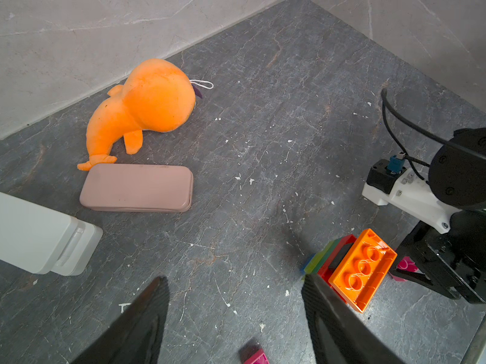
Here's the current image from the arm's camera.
For alignment with the orange brick at pixel (361, 270), is a rightward move of the end effector required?
yep
Compute the distance along the gripper's forward axis from the finger tips to the orange brick at pixel (361, 270). (in millimeters)
The orange brick at pixel (361, 270): 67 millimeters.
